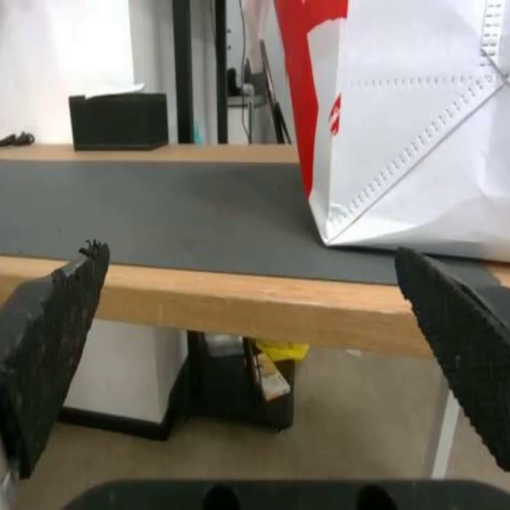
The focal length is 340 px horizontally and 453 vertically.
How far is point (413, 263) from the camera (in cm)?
11.5
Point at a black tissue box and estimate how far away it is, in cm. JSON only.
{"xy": [119, 121], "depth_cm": 78.1}
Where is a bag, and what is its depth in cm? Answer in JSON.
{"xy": [428, 101], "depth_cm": 22.2}
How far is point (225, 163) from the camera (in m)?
0.599
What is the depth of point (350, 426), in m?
1.195
